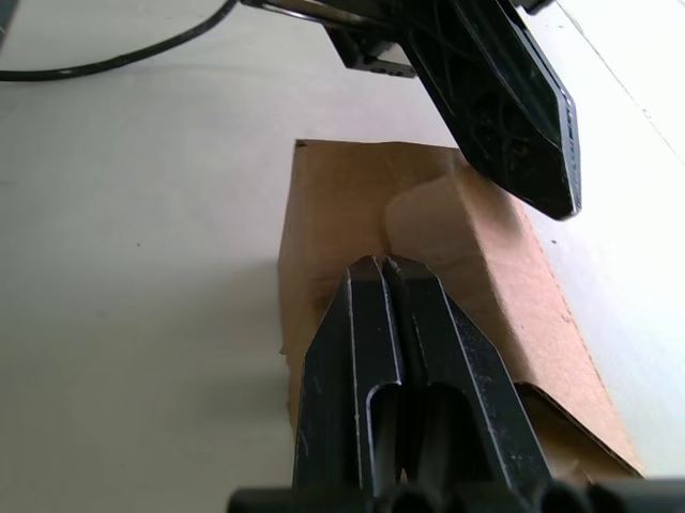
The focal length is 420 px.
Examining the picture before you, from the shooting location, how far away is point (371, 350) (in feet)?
0.209

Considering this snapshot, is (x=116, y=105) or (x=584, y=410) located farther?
(x=116, y=105)

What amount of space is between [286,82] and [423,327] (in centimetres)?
18.8

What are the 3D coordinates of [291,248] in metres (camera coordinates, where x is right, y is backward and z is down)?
(-0.015, -0.126, -0.002)

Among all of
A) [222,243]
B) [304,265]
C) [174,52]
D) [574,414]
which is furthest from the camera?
[174,52]

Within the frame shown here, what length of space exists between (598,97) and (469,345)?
0.268 meters

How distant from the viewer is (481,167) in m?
0.118

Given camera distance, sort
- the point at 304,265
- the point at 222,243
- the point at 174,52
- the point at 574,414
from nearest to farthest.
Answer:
the point at 574,414 < the point at 304,265 < the point at 222,243 < the point at 174,52

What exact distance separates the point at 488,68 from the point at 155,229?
0.128m

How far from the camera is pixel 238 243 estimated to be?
0.538 feet

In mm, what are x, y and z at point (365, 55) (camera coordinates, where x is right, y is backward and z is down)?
(7, -124, -60)

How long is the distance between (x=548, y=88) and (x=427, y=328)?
2.85 inches

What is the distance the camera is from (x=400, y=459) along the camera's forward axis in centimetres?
6.4

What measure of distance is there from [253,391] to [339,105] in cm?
15.0

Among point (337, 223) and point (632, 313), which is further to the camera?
point (632, 313)

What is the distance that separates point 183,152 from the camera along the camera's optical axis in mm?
185

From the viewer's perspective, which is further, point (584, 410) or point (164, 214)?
point (164, 214)

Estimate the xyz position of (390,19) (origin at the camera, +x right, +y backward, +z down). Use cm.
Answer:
(1.4, -11.6, -6.6)

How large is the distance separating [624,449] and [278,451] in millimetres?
90

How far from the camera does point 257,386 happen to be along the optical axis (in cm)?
13.6

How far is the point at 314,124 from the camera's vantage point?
8.15 inches

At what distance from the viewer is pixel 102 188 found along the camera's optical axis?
16.8 centimetres

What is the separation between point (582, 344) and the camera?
0.318 feet
